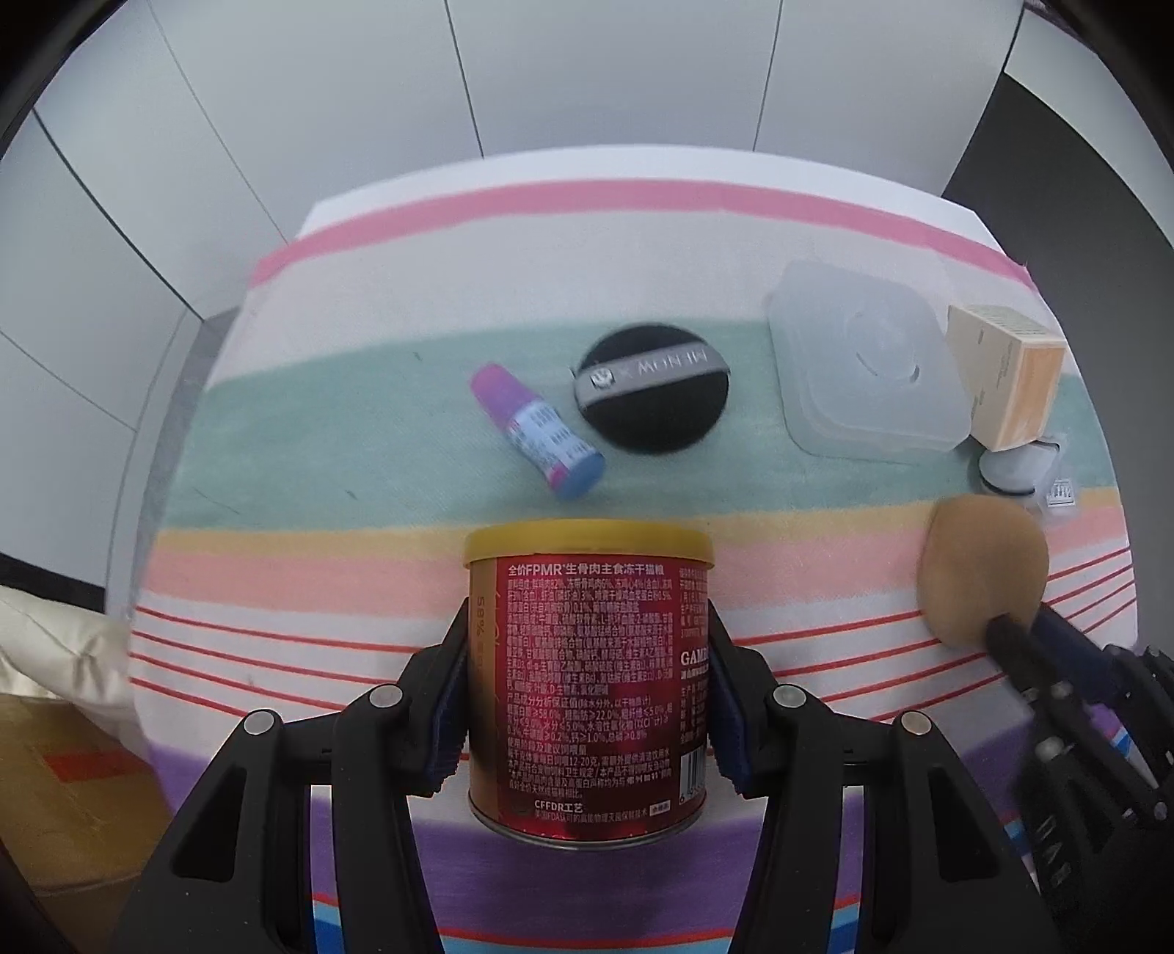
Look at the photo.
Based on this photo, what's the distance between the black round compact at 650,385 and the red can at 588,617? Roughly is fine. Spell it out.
Ten centimetres
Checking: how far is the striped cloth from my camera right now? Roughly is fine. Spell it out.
Seventeen centimetres
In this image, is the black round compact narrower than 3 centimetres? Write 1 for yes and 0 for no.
0
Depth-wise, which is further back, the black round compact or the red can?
The black round compact
